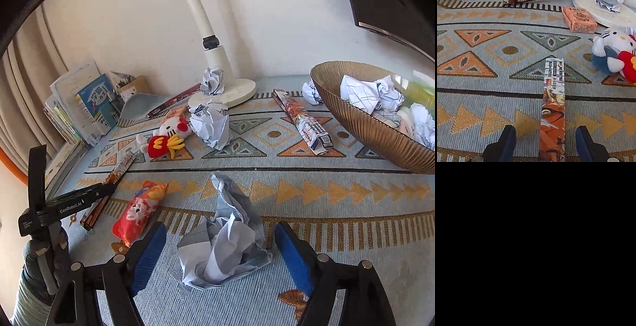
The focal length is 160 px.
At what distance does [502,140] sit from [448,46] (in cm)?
15.5

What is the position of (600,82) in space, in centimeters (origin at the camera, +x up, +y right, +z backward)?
(-0.1, 7.2, -17.5)

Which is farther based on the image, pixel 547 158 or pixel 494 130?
pixel 494 130

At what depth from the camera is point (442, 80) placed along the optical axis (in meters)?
0.155

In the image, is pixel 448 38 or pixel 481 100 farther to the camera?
pixel 448 38

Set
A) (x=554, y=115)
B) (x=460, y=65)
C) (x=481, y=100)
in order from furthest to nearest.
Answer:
(x=460, y=65) > (x=481, y=100) > (x=554, y=115)

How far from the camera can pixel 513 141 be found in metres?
0.109

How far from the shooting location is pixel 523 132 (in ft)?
0.423

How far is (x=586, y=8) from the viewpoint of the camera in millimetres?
273

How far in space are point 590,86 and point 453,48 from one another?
17.1 centimetres

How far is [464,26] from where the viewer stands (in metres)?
0.224

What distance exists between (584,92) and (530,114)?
0.200 ft

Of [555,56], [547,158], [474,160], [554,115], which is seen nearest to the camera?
[474,160]

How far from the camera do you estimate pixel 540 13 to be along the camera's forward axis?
0.268 metres

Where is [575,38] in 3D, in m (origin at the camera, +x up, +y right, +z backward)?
(0.061, 0.056, -0.227)

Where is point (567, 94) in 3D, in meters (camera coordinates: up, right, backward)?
(-0.013, 0.031, -0.160)

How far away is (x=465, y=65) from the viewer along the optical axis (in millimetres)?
171

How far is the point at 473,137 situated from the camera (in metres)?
0.121

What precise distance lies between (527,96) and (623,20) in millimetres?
244

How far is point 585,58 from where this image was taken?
0.654 ft

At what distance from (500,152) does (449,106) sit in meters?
0.081

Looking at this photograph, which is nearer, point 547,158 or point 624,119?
point 547,158

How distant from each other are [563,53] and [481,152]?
0.145 m
